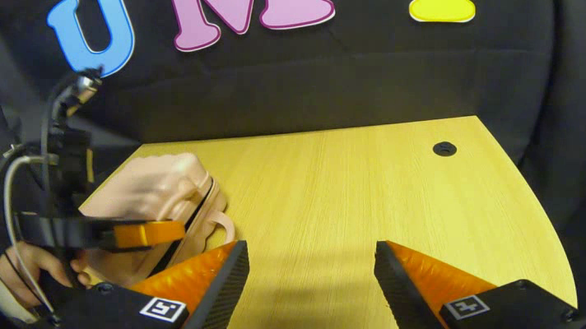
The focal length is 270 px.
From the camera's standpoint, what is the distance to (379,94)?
581mm

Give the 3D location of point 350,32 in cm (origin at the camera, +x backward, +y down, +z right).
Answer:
(-46.9, -30.4, 11.7)

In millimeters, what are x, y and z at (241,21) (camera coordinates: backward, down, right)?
(-463, -329, -110)

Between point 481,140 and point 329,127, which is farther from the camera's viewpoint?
point 329,127

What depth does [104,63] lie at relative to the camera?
535 mm

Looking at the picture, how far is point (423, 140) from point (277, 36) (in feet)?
1.40

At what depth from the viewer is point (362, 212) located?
0.46 metres

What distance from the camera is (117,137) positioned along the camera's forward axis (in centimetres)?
78.1

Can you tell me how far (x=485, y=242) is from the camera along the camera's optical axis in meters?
0.32

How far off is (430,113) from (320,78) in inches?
11.94

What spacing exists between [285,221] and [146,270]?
0.869 feet

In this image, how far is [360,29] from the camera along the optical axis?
461 mm

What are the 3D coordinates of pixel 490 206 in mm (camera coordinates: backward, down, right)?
(-373, 98, 347)

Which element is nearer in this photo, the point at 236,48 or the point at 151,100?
the point at 236,48

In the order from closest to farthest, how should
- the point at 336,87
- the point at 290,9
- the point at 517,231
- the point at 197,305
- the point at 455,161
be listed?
the point at 197,305
the point at 517,231
the point at 290,9
the point at 455,161
the point at 336,87

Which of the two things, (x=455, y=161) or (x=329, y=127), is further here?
(x=329, y=127)

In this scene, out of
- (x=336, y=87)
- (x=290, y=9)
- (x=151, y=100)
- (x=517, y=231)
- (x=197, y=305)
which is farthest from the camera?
(x=151, y=100)

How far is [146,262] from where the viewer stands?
0.30m

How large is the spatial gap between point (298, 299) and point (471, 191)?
1.214 feet

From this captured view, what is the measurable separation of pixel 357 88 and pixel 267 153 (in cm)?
29.1

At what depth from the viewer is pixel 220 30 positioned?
480 mm

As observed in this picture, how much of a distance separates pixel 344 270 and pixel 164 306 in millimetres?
342

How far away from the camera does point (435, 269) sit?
10.6 centimetres
